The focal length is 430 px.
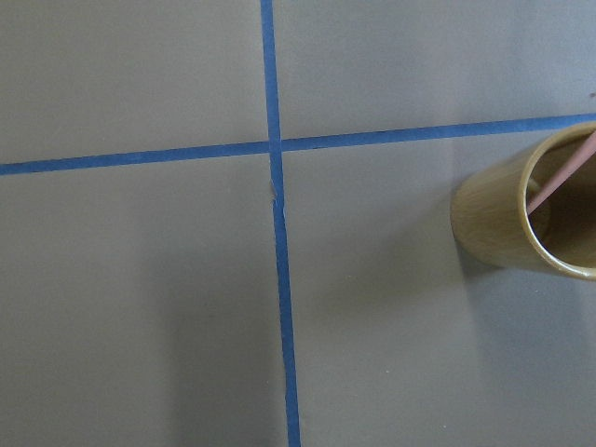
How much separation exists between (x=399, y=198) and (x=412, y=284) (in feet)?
0.23

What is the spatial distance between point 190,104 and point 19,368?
272 millimetres

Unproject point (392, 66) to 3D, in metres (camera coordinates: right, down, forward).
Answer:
(0.078, -0.129, 0.358)

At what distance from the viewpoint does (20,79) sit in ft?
1.24

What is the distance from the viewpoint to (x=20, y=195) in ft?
1.23

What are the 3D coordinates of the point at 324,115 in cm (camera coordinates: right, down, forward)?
(2.1, -8.9, 36.1)

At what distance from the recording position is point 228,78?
366 millimetres

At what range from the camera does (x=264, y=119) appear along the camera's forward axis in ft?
1.19

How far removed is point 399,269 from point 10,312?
336 mm

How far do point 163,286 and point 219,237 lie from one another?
0.06 metres

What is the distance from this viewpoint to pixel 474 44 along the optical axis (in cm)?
35.5

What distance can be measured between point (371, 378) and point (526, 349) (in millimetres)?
127

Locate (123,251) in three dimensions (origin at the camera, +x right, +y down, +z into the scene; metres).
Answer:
(-0.150, 0.025, 0.368)

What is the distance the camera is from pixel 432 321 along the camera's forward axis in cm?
35.2

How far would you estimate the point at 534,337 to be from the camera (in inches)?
13.64

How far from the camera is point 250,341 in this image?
36.0 centimetres

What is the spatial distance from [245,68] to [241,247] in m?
0.15

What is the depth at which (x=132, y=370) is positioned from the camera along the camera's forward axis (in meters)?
0.36
